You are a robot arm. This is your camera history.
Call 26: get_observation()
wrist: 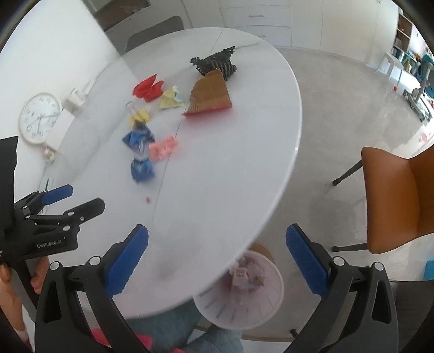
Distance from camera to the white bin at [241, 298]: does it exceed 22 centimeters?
Yep

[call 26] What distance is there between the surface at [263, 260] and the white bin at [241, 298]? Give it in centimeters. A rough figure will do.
Approx. 21 centimeters

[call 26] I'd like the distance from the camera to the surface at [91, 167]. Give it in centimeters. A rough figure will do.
Approx. 36 centimeters

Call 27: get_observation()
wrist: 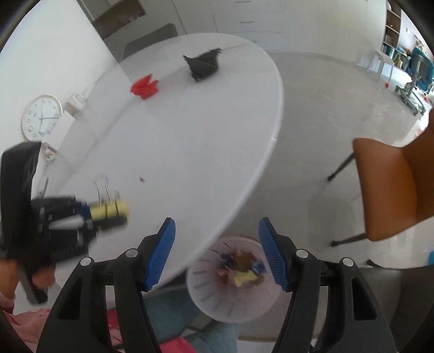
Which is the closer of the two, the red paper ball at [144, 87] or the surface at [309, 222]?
The red paper ball at [144, 87]

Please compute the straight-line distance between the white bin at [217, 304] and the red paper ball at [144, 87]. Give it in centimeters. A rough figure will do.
Approx. 67 centimeters

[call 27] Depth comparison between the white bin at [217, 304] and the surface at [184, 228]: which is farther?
The white bin at [217, 304]

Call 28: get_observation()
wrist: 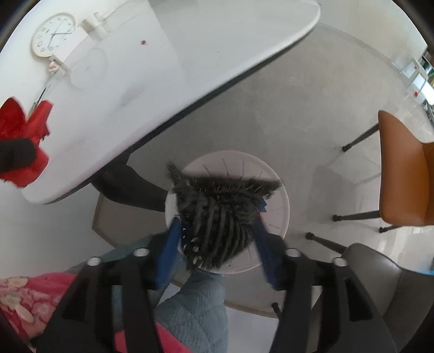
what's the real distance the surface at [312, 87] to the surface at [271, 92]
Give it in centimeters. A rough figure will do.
Approx. 33 centimeters

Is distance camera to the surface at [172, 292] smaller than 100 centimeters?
Yep

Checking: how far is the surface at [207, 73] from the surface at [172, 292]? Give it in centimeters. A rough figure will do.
Approx. 94 centimeters

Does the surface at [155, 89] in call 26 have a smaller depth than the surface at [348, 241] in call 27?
Yep

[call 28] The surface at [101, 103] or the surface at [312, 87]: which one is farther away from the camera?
The surface at [312, 87]

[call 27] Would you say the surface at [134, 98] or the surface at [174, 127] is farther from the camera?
The surface at [134, 98]

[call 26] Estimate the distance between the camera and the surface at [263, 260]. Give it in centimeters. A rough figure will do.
Approx. 42 centimeters

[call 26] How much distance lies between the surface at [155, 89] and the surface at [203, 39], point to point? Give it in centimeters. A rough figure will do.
Approx. 35 centimeters

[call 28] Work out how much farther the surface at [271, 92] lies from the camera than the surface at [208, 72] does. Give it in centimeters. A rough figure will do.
Approx. 81 centimeters

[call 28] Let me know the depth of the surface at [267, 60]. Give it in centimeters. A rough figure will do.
Approx. 13 centimeters

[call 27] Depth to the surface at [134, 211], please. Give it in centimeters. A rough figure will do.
Approx. 26 centimeters

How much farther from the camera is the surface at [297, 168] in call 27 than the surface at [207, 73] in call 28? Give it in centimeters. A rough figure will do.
86 centimeters

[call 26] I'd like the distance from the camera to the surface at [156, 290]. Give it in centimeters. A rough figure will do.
Approx. 22 centimeters

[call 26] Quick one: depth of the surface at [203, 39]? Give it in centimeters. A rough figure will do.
Approx. 49 centimeters

